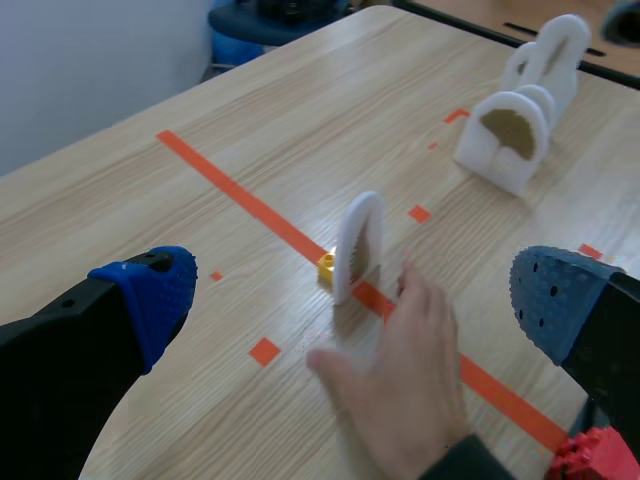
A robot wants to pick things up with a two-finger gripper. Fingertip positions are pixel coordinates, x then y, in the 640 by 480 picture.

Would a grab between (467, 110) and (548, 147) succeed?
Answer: No

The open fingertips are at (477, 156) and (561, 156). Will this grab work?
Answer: No

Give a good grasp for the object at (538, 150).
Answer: [[471, 106], [553, 141]]

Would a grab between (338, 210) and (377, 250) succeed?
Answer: Yes

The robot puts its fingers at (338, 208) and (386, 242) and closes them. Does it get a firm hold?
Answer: Yes

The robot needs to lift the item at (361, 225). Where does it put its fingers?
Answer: [[327, 245], [389, 209]]

